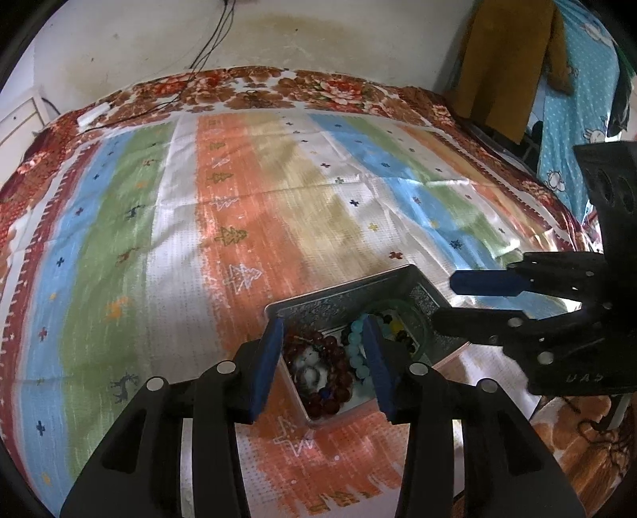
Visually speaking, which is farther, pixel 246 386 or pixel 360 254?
pixel 360 254

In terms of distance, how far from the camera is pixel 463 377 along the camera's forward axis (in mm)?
195

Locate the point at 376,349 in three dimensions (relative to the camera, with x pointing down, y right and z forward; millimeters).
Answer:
(35, 22, 95)

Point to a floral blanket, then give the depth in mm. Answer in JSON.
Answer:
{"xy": [339, 88], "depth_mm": 811}

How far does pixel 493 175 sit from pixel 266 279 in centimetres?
88.9

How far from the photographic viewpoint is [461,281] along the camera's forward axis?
0.493ft

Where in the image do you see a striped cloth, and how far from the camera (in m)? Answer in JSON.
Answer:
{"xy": [239, 223], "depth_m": 0.302}

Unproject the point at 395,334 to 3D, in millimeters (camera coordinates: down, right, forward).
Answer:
(72, 74, 233)

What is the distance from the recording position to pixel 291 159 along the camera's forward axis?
0.426 meters

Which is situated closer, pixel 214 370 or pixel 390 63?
pixel 214 370

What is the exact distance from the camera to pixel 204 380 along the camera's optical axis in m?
0.068

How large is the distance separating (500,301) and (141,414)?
39.2cm

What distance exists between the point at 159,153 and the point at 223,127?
6.81 inches

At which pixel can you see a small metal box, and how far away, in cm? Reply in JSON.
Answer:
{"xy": [339, 297], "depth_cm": 19.7}

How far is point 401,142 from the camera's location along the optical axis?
25.34 inches

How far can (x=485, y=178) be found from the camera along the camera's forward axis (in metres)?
0.656

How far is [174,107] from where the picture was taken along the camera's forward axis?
558mm

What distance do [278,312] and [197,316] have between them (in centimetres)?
9.3

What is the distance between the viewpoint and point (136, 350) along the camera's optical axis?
0.541 feet

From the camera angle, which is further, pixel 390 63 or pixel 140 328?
pixel 390 63
